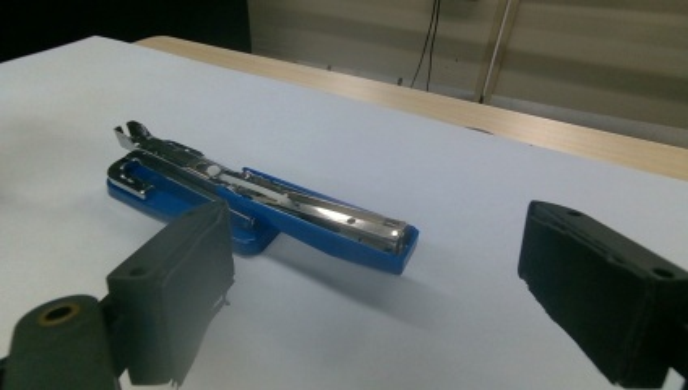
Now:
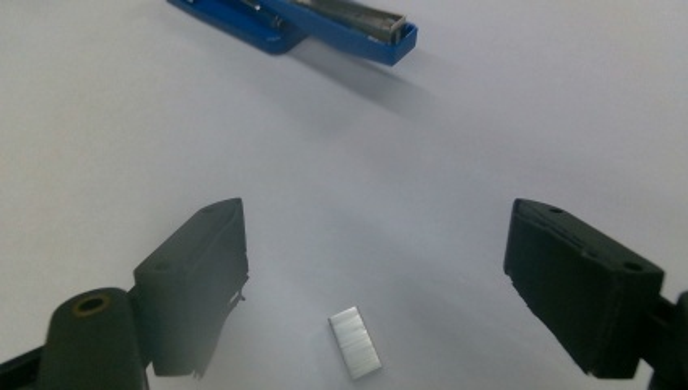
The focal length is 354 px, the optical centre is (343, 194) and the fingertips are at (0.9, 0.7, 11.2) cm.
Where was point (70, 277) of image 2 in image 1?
out of view
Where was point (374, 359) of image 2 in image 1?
out of view
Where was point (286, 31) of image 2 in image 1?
[260, 231]
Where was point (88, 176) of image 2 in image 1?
out of view
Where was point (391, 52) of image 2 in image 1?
[396, 262]
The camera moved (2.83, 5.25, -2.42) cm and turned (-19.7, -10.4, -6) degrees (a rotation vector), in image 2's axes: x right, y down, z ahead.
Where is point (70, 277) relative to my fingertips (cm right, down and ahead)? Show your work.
Same point in image 1: out of view, so can't triangulate
Depth ≈ 16.4 cm
Right of the camera ≈ -12.8 cm
Down from the camera ≈ 3.9 cm
From the fingertips = (right, down, depth) - fingertips = (-12.8, 3.9, 16.4) - (0.9, 0.7, 11.2) = (-13.7, 3.2, 5.2) cm
Is that point where the fingertips would close? no
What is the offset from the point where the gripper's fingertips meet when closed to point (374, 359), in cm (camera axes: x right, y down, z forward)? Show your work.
Same point in image 1: out of view, so can't triangulate
Depth ≈ 13.7 cm
Right of the camera = (x - centre x) · depth / focal length = (374 - 343) · 13.7 / 354 = 1.2 cm
Down from the camera = (y - centre y) · depth / focal length = (359 - 194) · 13.7 / 354 = 6.4 cm
From the fingertips = (right, down, depth) - fingertips = (1.2, 6.4, 13.7) - (0.9, 0.7, 11.2) = (0.3, 5.7, 2.5) cm
Is that point where the fingertips would close? no
